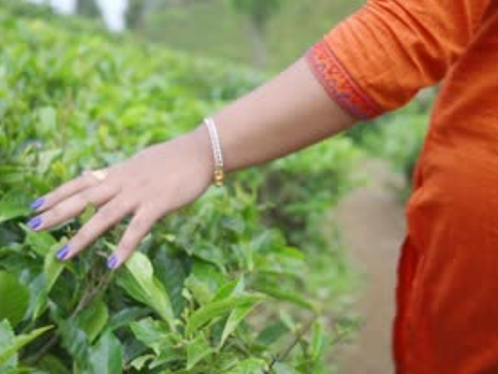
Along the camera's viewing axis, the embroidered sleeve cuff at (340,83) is 72.1 cm out.
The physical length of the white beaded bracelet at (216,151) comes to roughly 6.4 cm.
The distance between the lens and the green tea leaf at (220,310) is 68.1 cm.
